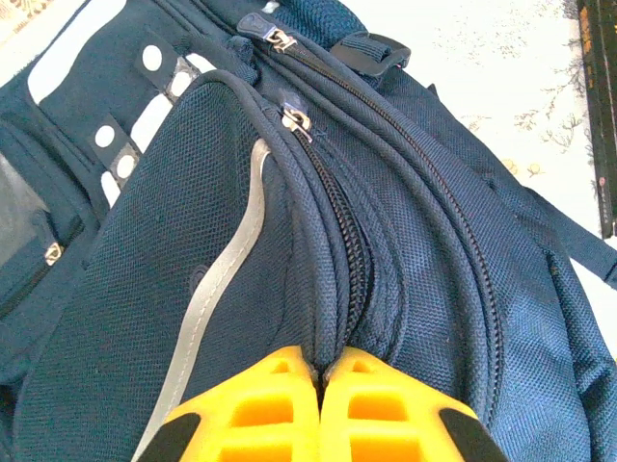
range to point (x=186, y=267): 14.1 centimetres
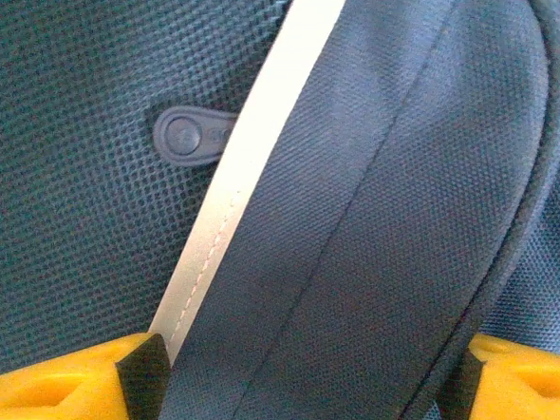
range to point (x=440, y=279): 7.8 centimetres
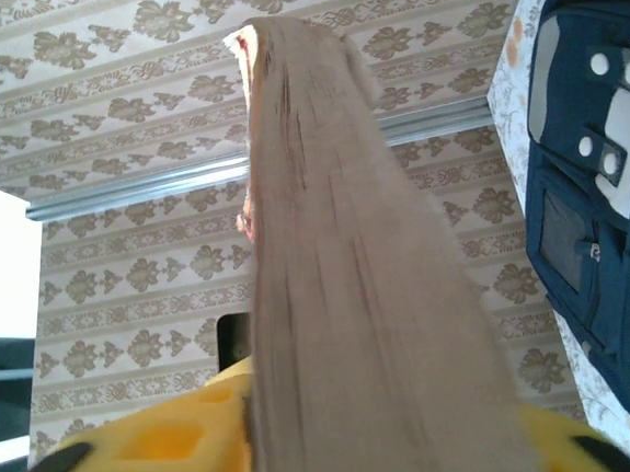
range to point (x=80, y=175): 84.5 centimetres
